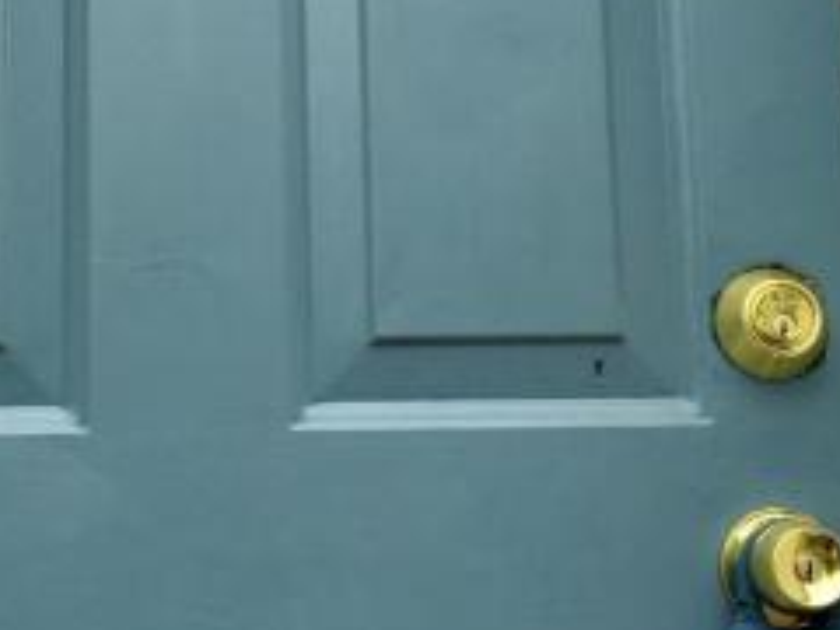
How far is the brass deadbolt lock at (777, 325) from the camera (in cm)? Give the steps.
Edges: (710, 322), (829, 322)
Physical span ~ 6.8 cm
Span in pixels = 829 - 710 = 119 px
Focal length ~ 2250 px
Distance = focal length * physical span / span in pixels = 2250 * 6.8 / 119 = 128.6 cm
